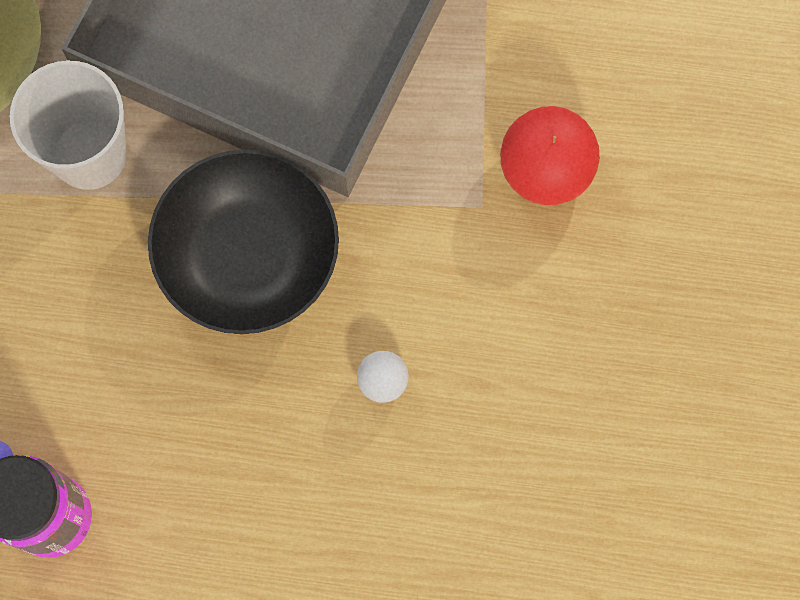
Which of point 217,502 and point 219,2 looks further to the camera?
point 219,2

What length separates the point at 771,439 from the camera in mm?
1330

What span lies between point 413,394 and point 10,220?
0.35 meters

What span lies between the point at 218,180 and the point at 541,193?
0.25 m

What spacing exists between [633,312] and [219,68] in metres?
0.39

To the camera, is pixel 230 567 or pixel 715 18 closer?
pixel 230 567

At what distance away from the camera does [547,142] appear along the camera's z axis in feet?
4.30

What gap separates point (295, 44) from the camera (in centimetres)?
139.9

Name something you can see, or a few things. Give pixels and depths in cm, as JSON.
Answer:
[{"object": "jar", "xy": [41, 507], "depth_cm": 118.7}, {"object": "cup", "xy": [71, 123], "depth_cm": 137.9}]

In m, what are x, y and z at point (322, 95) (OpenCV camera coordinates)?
(-0.063, -0.165, 1.389)

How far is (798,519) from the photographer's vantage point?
51.80 inches

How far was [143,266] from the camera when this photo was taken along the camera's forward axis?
1361mm

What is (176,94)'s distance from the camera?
1390 millimetres

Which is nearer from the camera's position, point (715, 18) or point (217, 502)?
point (217, 502)

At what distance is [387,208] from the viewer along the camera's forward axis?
1372 millimetres

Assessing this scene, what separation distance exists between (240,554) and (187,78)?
0.39 metres

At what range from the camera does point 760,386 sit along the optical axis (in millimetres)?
1339

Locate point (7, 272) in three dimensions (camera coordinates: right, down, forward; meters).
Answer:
(-0.311, -0.022, 1.360)
